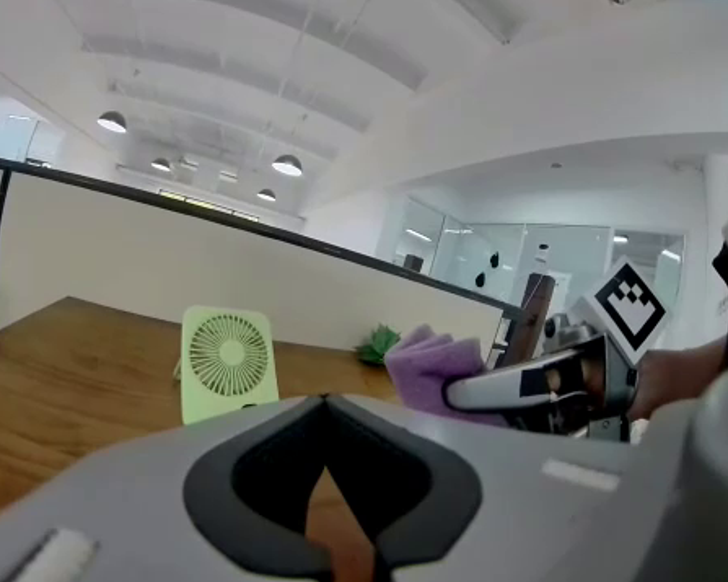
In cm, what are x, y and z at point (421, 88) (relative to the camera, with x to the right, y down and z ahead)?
(88.6, -279.5, 283.1)

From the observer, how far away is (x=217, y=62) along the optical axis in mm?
2431

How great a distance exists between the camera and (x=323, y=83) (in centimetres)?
296.3

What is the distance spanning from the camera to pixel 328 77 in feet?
9.324

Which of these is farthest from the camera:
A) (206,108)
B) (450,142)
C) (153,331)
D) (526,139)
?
(206,108)

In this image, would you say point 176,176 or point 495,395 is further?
point 176,176

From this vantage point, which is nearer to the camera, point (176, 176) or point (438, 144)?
point (438, 144)

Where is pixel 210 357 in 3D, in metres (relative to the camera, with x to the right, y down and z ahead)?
(-0.191, 0.088, 0.270)

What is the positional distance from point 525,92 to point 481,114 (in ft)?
1.641

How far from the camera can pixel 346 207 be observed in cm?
462.8

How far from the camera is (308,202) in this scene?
18.093ft

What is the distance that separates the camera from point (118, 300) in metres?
0.393

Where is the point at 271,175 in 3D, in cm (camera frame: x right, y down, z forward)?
(-217.4, -278.9, 523.5)

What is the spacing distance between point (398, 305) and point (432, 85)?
3441mm

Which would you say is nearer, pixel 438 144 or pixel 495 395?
pixel 495 395

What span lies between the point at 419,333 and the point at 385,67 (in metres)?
3.899

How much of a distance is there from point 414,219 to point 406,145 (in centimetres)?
133.7

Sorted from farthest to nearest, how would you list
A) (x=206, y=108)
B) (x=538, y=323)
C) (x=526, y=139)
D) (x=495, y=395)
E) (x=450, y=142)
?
(x=206, y=108), (x=450, y=142), (x=526, y=139), (x=538, y=323), (x=495, y=395)

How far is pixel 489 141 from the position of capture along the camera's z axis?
1991 mm

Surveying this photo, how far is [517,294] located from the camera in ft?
11.605

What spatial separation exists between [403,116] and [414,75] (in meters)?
0.621

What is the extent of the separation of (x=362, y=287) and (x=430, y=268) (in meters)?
4.006

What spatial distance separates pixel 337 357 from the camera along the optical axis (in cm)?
63.7
